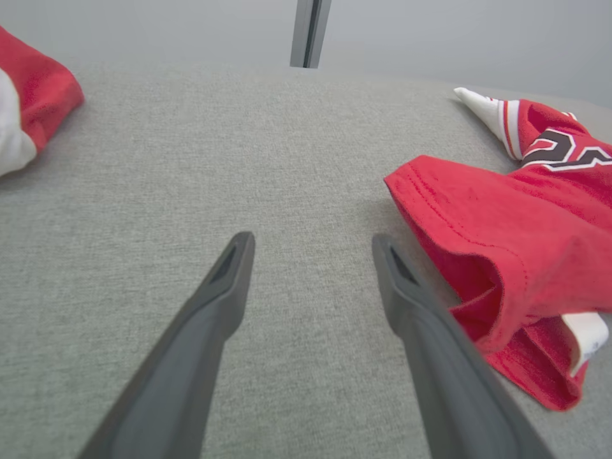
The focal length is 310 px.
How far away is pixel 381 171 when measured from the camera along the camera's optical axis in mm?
240

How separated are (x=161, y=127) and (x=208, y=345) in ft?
0.71

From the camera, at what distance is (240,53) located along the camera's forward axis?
2.073 ft

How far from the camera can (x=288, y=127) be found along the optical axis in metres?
0.26

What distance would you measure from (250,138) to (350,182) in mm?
86

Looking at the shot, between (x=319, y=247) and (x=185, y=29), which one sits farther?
(x=185, y=29)

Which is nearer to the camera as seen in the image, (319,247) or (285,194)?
(319,247)

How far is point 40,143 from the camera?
0.19 metres

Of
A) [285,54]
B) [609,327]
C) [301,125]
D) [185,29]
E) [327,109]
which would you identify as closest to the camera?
[609,327]

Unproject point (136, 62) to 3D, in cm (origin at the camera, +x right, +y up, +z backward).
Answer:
(-17.0, 16.8, -31.5)

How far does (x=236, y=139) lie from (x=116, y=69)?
159 mm

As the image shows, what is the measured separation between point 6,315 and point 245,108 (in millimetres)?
213

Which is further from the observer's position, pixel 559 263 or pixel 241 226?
pixel 241 226

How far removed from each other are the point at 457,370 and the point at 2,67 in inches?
11.13

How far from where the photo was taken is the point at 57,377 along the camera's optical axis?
0.434 ft

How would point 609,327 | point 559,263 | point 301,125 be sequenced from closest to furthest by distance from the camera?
point 559,263 → point 609,327 → point 301,125

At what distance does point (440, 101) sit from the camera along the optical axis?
35.4 centimetres

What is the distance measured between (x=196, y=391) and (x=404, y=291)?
5.3 cm

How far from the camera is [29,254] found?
0.16 meters

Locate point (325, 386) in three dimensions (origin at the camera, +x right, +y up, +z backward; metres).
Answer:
(0.009, -0.072, -0.146)

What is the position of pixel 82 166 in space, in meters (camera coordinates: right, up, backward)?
(-0.143, 0.041, -0.204)

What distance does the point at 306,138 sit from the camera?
0.839ft

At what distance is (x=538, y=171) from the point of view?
217mm
